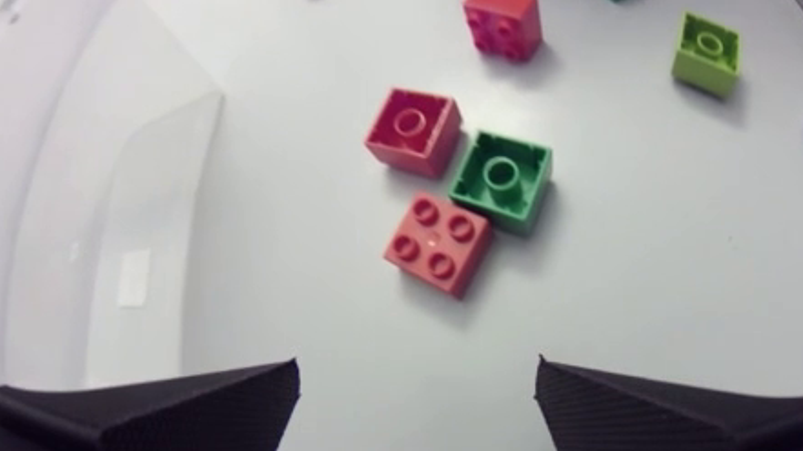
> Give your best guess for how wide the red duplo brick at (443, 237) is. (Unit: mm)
35
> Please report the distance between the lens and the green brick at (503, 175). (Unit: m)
0.160
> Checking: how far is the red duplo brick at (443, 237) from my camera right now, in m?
0.161
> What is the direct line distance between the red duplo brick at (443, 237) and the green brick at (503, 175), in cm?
3.5
